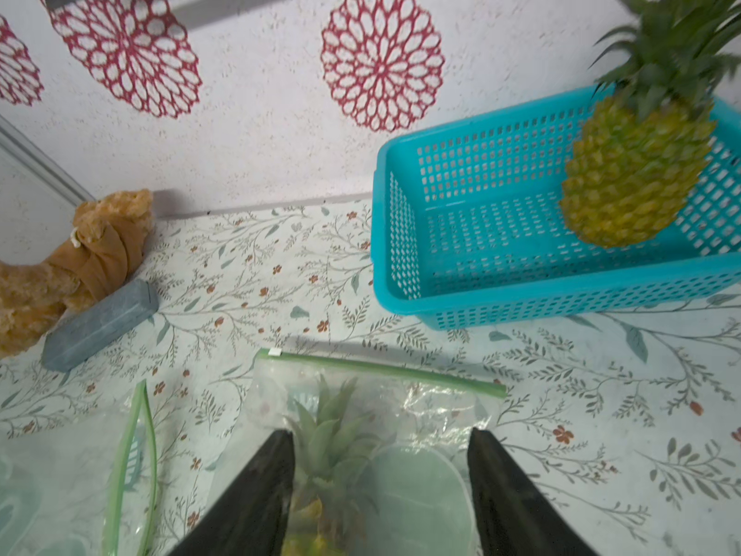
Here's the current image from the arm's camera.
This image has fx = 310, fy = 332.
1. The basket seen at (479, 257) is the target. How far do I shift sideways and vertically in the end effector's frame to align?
Right 0.124 metres; down 0.077 metres.
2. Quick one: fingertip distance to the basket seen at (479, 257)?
About 0.341 metres.
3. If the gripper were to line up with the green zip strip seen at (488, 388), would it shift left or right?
Right.
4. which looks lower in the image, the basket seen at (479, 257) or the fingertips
The fingertips.
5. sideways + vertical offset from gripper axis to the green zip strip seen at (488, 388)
Right 0.098 metres; down 0.132 metres.
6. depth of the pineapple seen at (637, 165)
About 0.278 metres.
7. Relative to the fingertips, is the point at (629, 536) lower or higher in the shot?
Lower.
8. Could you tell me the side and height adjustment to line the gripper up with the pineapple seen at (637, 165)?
Right 0.227 metres; up 0.044 metres.
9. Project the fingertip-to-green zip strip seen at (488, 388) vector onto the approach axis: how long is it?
About 0.152 metres.
